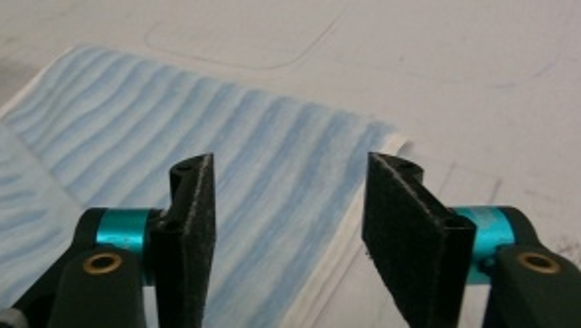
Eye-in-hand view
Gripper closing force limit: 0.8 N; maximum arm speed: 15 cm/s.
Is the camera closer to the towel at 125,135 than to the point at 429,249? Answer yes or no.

no

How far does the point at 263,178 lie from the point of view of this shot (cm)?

21 centimetres

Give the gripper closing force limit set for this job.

The gripper closing force limit is 0.8 N.

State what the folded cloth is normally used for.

Drying or wiping things

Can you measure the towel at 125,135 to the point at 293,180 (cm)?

11 centimetres

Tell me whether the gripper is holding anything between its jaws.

No, the gripper's jaws are open and empty.

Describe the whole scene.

A blue and white striped cloth lies on a pale, flat surface marked with a few faint lines. In the foreground, two black gripper jaws with teal fittings are spread open, one on each side of the view.

